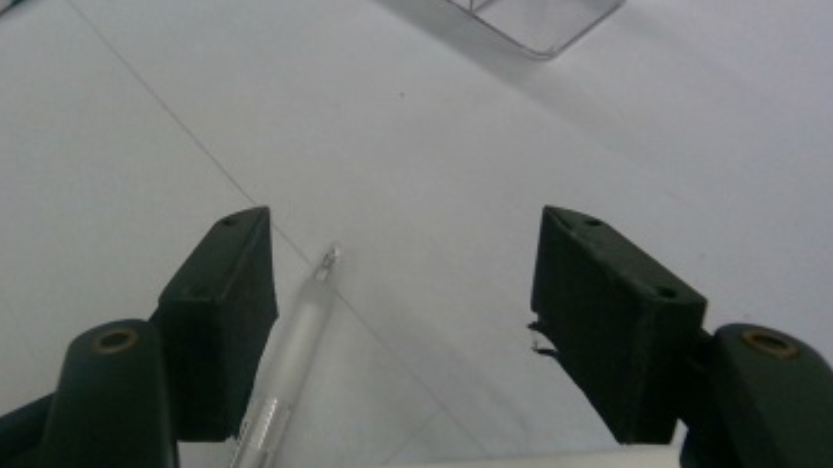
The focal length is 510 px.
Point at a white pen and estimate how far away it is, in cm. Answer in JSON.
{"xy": [273, 401], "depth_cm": 15.8}
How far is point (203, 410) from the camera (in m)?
0.073
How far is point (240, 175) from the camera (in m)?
0.203
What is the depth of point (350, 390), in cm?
15.8
